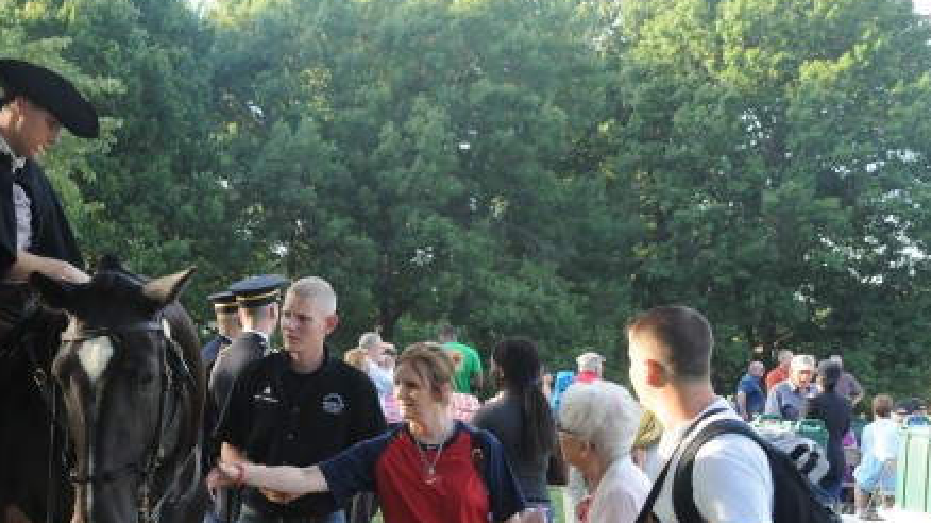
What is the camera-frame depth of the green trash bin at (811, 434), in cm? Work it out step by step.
Opposite edges: (791, 424), (827, 444)
Actual size across the view ~ 36.5 cm
Size in the image = sqrt((827 - 791)**2 + (444 - 424)**2) = 41 px
Focal length ~ 1240 px
Distance from the camera = focal length * actual size / size in the image = 1240 * 36.5 / 41 = 1103.9 cm
